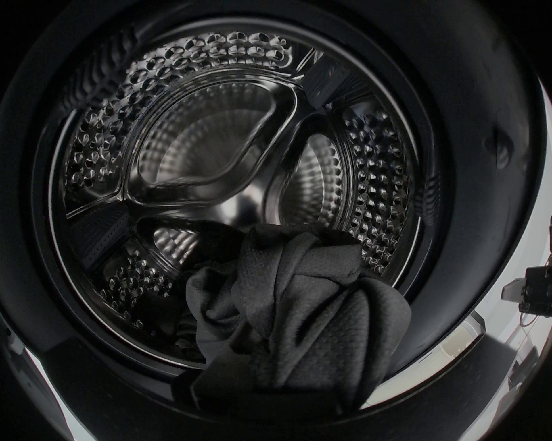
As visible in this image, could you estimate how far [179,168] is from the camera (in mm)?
240

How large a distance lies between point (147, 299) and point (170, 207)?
0.580 feet

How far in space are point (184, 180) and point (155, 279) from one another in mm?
226

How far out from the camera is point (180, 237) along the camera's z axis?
0.296m

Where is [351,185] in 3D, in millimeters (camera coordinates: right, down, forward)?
(177, -82, 319)

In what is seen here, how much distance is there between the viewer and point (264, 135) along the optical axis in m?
0.228

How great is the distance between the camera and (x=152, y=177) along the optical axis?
0.766 ft

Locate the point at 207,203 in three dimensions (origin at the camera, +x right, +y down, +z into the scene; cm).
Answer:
(-11.7, -2.9, 24.6)

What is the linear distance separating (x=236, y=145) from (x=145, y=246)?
11.44 inches

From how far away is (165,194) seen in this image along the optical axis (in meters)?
0.240

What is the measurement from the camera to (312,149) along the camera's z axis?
29.8cm

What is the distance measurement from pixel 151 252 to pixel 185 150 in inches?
9.30

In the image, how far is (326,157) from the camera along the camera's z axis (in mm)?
315

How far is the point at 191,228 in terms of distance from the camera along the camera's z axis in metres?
0.275

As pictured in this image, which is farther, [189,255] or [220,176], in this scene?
[189,255]

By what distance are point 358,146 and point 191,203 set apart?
33.7 centimetres

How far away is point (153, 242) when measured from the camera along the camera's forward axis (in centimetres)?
27.7

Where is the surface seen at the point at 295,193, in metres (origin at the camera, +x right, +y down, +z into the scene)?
(0.042, -0.057, 0.308)

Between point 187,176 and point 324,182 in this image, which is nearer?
point 187,176

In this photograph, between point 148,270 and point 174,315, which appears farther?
point 148,270

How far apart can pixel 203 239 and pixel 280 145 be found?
250mm
